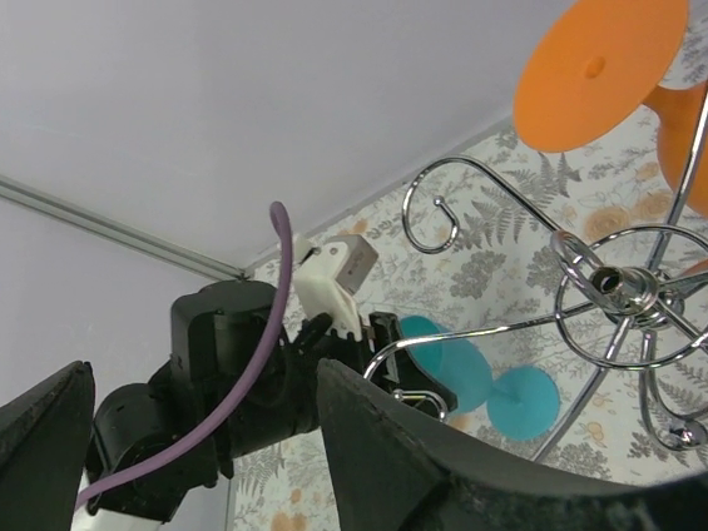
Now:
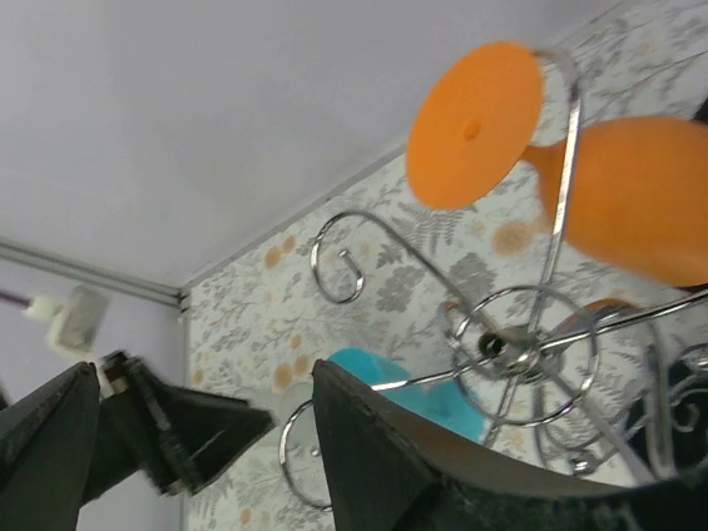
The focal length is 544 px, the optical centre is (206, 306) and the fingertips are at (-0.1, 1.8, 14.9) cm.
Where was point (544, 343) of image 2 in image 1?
[665, 285]
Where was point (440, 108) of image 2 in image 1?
[558, 50]
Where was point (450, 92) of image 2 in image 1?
[571, 32]
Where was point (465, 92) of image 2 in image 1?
[589, 30]
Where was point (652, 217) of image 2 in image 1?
out of view
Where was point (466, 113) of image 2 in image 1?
[590, 49]
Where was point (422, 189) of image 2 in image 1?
[531, 135]
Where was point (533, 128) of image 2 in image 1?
[668, 63]
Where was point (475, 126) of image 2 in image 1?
[598, 63]
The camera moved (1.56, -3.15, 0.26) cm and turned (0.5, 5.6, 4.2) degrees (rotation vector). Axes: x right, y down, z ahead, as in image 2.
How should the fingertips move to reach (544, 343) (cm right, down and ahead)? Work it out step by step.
In image 1: (665, 285)
Lens distortion: small
Without the rotation = (665, 285) rotated by (-0.5, -5.6, -4.2) degrees = (578, 262)
Shift in y = 262 − 343 = -81 px
Pixels from centre = 262 − 306 = -44 px
Depth = (focal length × move down − pixels from centre × move ahead) / shift = (544 × (-3.15) − (-44) × 0.26) / (-81) = (-1713.6 − (-11.44)) / (-81) = -1702.16 / (-81) = 21.0 cm
Right of the camera ≈ 13.2 cm
Down from the camera ≈ 1.4 cm
From the fingertips = (right, down, depth) − fingertips = (13.2, 1.4, 21.0) − (-0.1, 1.8, 14.9) = (13.3, -0.4, 6.1) cm
Would closing now pinch that exact spot? no
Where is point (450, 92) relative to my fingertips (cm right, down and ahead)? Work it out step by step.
In image 1: (571, 32)
Lens distortion: small
Without the rotation = (571, 32) rotated by (-0.5, -5.6, -4.2) degrees = (478, 30)
Shift in y = 30 − 92 = -62 px
Pixels from centre = 30 − 306 = -276 px
Depth = (focal length × move down − pixels from centre × move ahead) / shift = (544 × (-3.15) − (-276) × 0.26) / (-62) = (-1713.6 − (-71.76)) / (-62) = -1641.84 / (-62) = 26.5 cm
Right of the camera ≈ 12.0 cm
Down from the camera ≈ -10.6 cm
From the fingertips = (right, down, depth) − fingertips = (12.0, -10.6, 26.5) − (-0.1, 1.8, 14.9) = (12.1, -12.4, 11.6) cm
Would closing now pinch that exact spot? no
